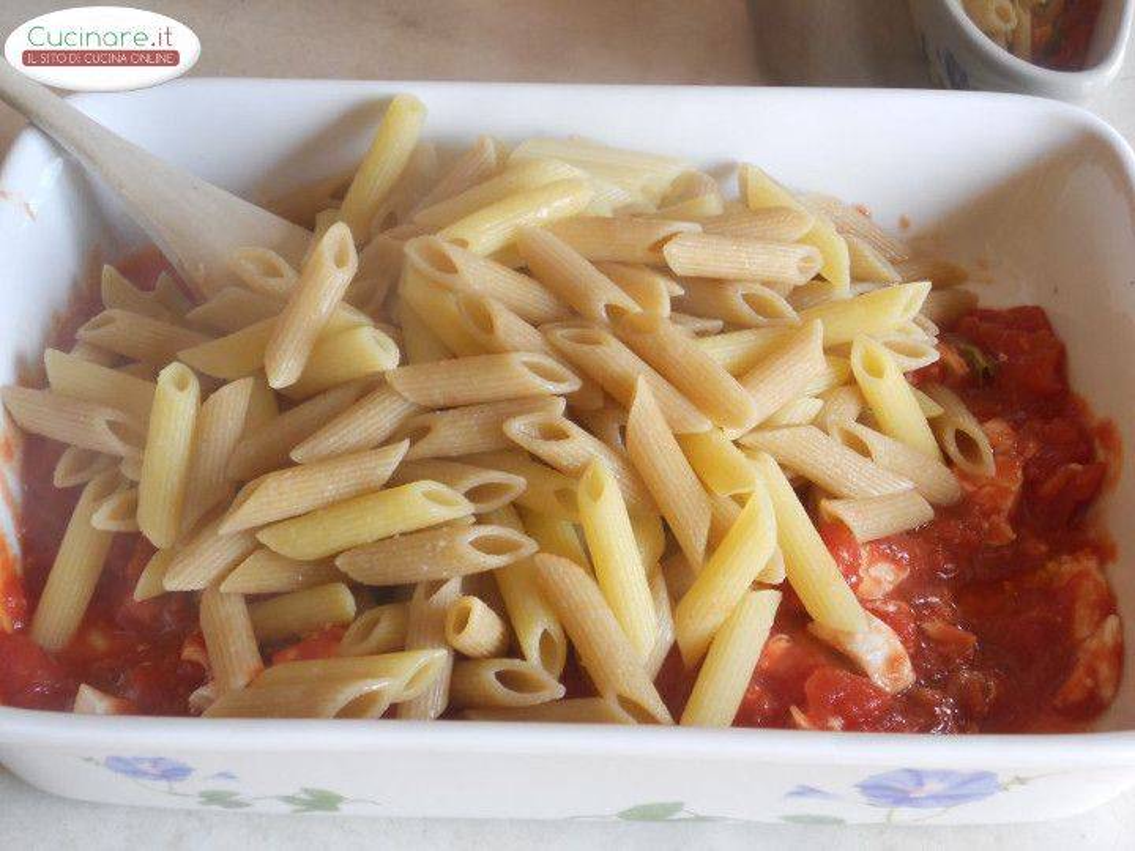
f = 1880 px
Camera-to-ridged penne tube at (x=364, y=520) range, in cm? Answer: 44.4 centimeters.
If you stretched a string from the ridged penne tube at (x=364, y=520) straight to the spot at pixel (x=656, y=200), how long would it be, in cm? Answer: 14.8 centimeters.
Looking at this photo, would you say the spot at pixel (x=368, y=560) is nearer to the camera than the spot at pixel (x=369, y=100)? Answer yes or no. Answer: Yes.
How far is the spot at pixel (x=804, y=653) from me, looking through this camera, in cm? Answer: 46.0 centimeters.
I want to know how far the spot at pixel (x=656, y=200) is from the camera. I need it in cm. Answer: 53.9 centimeters.
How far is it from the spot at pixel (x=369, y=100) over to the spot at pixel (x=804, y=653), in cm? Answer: 20.3 centimeters.
